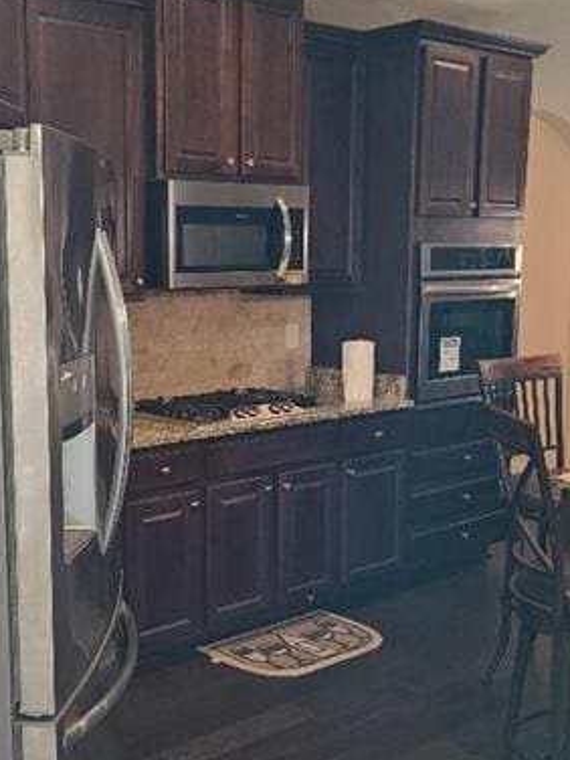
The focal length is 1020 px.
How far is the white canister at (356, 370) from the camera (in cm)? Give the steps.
Endpoints: (358, 338), (358, 410)
Actual span ≈ 32.1 cm
Span in the image = 410 - 338 = 72 px
Depth = focal length × actual span / span in the image = 1020 × 32.1 / 72 = 454.8 cm
